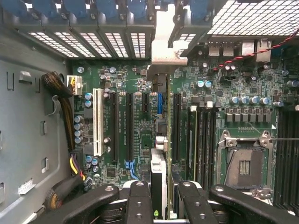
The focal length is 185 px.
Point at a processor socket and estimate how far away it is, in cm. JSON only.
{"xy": [245, 166], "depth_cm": 25.0}
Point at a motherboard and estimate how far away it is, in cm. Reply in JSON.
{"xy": [136, 75], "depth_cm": 24.1}
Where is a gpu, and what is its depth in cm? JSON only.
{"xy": [158, 170], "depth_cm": 13.1}
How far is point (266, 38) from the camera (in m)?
0.211
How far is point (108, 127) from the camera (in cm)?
24.4
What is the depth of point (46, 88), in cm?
19.0
